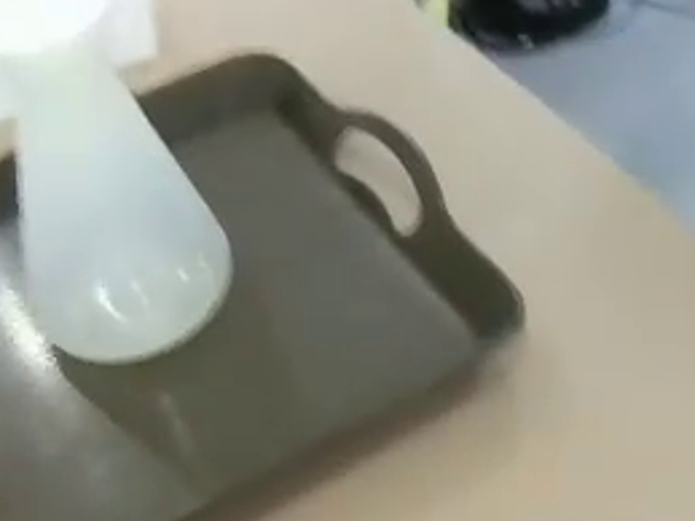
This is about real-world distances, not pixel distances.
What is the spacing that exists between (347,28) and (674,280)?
0.31m

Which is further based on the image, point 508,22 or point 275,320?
point 508,22

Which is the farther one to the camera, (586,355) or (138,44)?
(138,44)

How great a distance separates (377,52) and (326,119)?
109 millimetres

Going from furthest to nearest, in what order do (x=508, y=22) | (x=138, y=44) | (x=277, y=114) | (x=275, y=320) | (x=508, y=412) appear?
(x=508, y=22)
(x=138, y=44)
(x=277, y=114)
(x=275, y=320)
(x=508, y=412)

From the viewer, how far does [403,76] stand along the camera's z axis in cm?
62.1

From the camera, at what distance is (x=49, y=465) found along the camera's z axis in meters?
0.43

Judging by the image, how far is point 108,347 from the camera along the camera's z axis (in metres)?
0.46

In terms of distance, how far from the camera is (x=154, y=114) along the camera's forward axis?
583 millimetres

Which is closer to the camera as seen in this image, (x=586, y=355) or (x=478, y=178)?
(x=586, y=355)

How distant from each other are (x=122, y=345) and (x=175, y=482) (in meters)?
0.08

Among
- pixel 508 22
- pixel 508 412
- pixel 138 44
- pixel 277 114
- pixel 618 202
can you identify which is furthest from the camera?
pixel 508 22

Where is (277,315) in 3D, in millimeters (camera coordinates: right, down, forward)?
(-35, 27, 481)

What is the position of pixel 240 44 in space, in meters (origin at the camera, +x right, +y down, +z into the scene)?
(-0.077, -0.150, 0.669)

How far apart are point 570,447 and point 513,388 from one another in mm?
41

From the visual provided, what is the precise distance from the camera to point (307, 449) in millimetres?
404

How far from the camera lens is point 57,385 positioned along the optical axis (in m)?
0.47

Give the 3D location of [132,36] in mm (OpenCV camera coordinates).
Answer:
(-148, -152, 645)

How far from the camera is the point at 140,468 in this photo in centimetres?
42.7

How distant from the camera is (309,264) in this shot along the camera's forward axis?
0.51 metres

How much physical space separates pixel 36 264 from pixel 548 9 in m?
1.93

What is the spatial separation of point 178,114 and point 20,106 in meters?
0.21

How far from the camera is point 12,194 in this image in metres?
0.56
